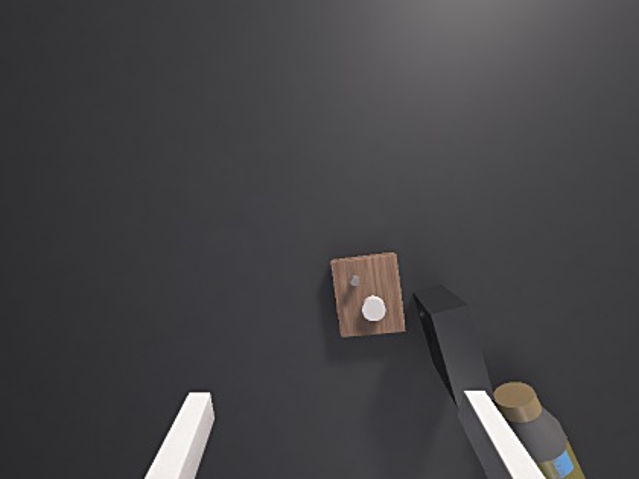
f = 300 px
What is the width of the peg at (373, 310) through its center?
0.7 inches
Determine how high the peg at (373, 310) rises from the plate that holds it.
0.3 inches
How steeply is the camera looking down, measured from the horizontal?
82°
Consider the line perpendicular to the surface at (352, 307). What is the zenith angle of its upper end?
0°
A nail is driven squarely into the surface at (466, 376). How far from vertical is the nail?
0°
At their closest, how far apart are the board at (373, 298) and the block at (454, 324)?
0.5 inches
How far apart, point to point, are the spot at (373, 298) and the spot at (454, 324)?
2.5 inches
